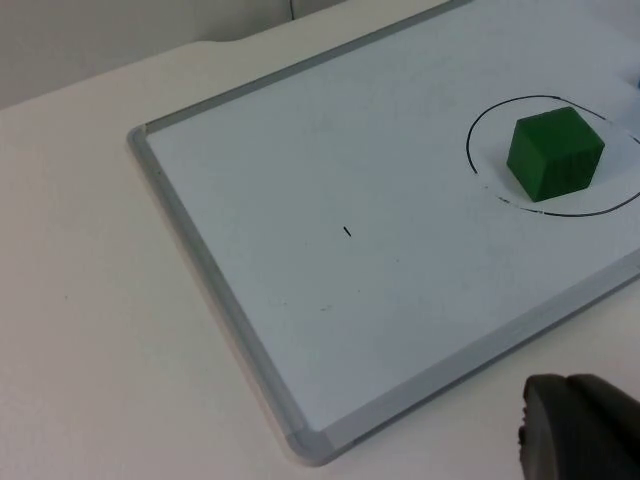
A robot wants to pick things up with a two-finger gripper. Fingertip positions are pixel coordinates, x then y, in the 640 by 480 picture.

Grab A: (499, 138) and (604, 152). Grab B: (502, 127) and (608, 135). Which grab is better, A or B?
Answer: A

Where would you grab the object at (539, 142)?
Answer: [[499, 157], [605, 160]]

